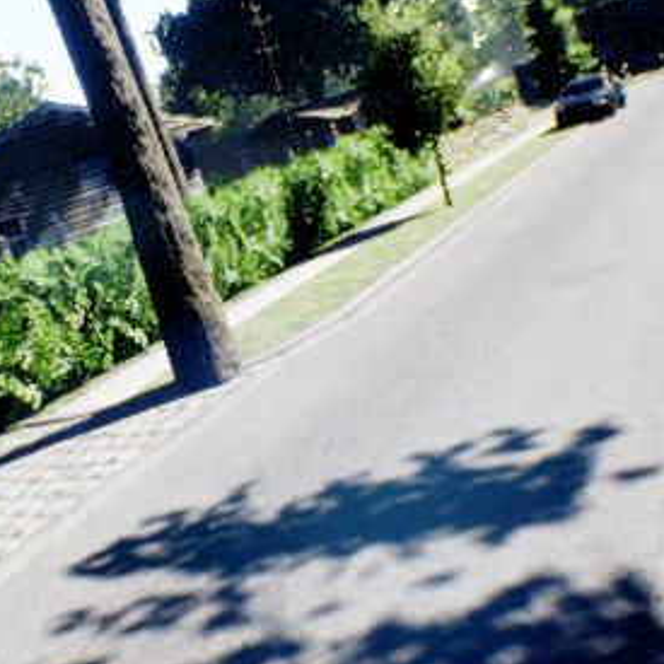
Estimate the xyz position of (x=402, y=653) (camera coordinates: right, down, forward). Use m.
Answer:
(0.29, 1.54, 3.94)

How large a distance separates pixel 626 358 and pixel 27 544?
5178mm

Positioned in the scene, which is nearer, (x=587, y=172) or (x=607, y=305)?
(x=607, y=305)

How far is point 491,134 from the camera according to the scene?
34598mm

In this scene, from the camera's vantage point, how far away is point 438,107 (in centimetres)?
1845

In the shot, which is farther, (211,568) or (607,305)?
(607,305)

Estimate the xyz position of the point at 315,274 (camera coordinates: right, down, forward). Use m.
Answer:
(-0.45, -1.15, 15.42)

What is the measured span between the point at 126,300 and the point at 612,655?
1044 centimetres

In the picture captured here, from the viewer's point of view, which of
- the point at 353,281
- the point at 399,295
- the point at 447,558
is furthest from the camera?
the point at 353,281

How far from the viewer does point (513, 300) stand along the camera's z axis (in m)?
9.68

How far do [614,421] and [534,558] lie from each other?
1.72m

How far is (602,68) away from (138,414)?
168 feet

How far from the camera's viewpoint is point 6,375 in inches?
435

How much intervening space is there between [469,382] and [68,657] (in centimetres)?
424

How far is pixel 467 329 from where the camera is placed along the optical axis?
8997mm

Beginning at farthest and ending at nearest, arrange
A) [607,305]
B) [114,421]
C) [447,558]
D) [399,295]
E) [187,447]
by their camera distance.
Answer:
[399,295] → [114,421] → [607,305] → [187,447] → [447,558]

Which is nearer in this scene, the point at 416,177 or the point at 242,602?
the point at 242,602

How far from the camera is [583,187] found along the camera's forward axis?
16579 millimetres

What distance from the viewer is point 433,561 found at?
4.65 m

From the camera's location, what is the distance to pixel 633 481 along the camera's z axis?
5.02 m

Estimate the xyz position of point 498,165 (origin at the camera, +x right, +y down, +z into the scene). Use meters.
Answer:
(4.81, -5.16, 25.23)

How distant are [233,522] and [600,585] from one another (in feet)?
8.37

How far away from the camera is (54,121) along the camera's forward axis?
24817mm
